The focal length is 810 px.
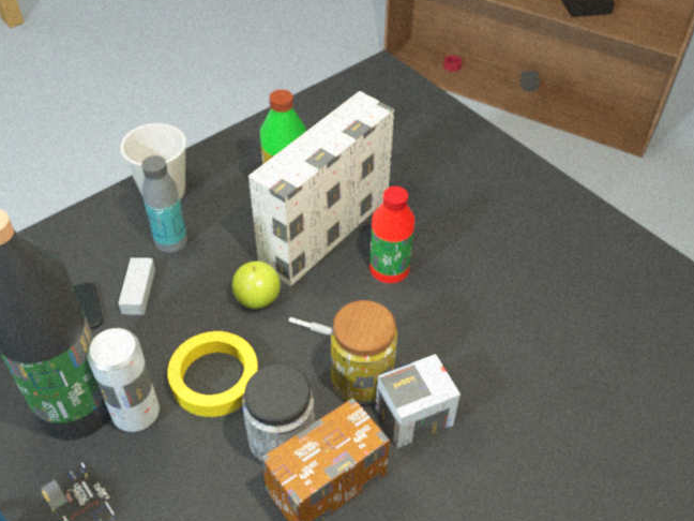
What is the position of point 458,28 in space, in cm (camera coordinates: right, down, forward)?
(32.8, -68.0, 236.1)

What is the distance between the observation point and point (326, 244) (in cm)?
108.3

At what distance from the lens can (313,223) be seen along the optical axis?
3.359 ft

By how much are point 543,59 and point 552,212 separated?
1.269 meters

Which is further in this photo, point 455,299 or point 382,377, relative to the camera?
point 455,299

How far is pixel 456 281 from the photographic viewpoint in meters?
1.070

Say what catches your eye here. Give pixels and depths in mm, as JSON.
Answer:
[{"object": "block", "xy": [137, 286], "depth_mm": 1030}, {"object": "jar", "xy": [276, 406], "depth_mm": 825}, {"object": "cup", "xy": [156, 145], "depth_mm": 1154}, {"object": "bottle", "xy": [392, 237], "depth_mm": 999}]

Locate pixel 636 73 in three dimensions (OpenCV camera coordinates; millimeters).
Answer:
(785, -506, 2176)

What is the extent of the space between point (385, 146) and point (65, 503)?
1.906 ft

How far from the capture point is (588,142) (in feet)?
7.144

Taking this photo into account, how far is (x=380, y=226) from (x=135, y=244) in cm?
34.8

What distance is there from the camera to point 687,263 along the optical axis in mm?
1096

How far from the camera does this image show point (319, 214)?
1.026 metres

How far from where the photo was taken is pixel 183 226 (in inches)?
42.78

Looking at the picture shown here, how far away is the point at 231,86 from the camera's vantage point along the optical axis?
231.5cm

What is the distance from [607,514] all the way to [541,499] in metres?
0.071
